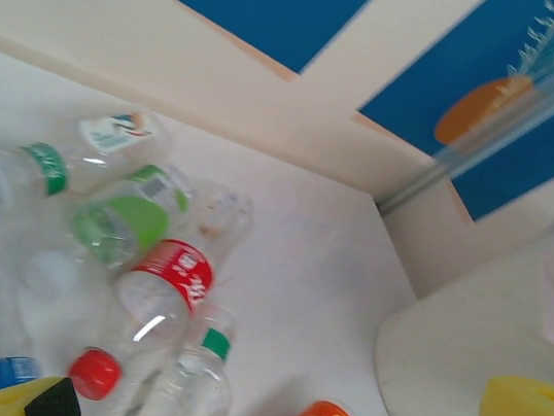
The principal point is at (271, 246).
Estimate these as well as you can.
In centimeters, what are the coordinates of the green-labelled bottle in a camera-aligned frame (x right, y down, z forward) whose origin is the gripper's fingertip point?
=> [-11.3, -5.2, 20.7]
